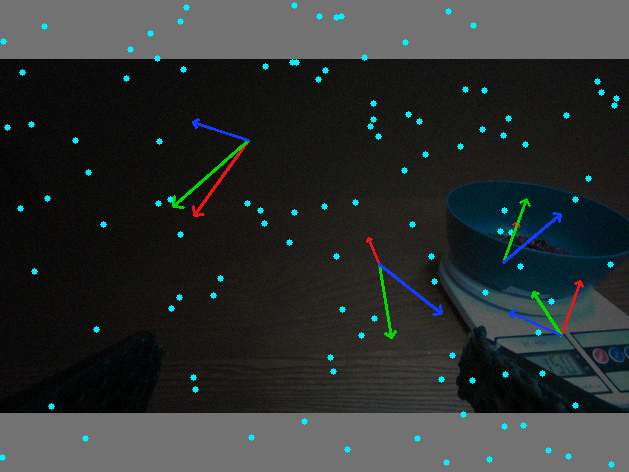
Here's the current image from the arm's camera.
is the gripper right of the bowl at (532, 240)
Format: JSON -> {"result": false}
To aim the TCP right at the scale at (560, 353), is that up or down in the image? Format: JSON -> {"result": "down"}
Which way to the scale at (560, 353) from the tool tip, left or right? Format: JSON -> {"result": "right"}
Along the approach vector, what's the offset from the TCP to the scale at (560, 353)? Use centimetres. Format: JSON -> {"result_cm": 13.2}
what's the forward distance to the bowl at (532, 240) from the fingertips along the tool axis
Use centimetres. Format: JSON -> {"result_cm": 27.0}
